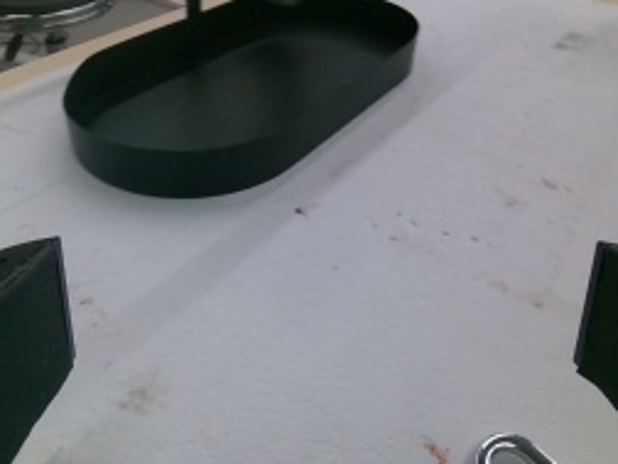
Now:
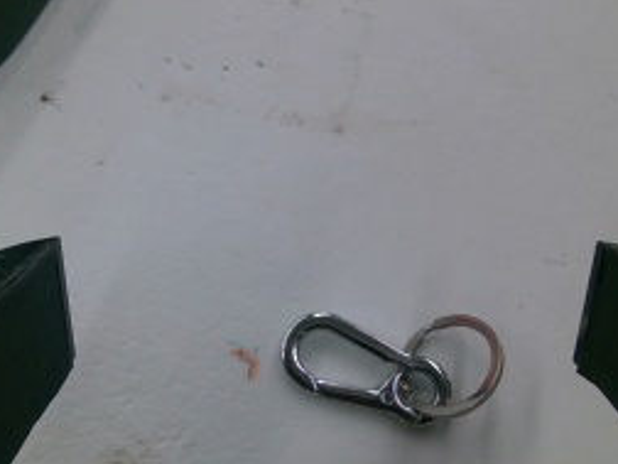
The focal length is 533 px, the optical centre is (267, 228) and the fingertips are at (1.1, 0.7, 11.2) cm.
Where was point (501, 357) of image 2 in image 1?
out of view
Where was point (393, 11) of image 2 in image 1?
[593, 233]
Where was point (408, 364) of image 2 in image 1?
out of view
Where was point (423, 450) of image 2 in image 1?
out of view
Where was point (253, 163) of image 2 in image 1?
[461, 306]
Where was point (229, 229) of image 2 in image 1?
[435, 348]
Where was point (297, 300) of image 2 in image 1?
[490, 424]
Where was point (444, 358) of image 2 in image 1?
out of view
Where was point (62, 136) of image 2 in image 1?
[307, 240]
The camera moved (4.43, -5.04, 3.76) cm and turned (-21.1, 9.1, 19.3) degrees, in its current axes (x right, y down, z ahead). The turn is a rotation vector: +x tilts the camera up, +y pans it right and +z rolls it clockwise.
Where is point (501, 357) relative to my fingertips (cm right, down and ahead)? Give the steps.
Same point in image 1: out of view, so can't triangulate
Depth by eye ≈ 15.1 cm
Right of the camera = (x − centre x) × depth / focal length = (501 − 267) × 15.1 / 533 = 6.6 cm
Down from the camera = (y − centre y) × depth / focal length = (357 − 228) × 15.1 / 533 = 3.7 cm
Offset = (right, down, depth) − fingertips = (6.6, 3.7, 15.1) − (1.1, 0.7, 11.2) = (5.5, 3.0, 3.9) cm
Between the fingers? no
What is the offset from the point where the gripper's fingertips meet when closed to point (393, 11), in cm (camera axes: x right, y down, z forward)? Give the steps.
Same point in image 1: (593, 233)
Lens distortion: small
Without the rotation = (593, 233) rotated by (21.1, -9.1, -19.3) degrees = (463, -61)
Disparity in y = -61 − 11 = -72 px
Pixels from centre = -61 − 228 = -289 px
Depth = (focal length × move down − pixels from centre × move ahead) / disparity = (533 × (-5.04) − (-289) × 3.76) / (-72) = (-2686.32 − (-1086.64)) / (-72) = -1599.68 / (-72) = 22.2 cm
Right of the camera = (x − centre x) × depth / focal length = (393 − 267) × 22.2 / 533 = 5.2 cm
Down from the camera = (y − centre y) × depth / focal length = (11 − 228) × 22.2 / 533 = -9.0 cm
Offset = (right, down, depth) − fingertips = (5.2, -9.0, 22.2) − (1.1, 0.7, 11.2) = (4.1, -9.7, 11.0) cm
Between the fingers? no
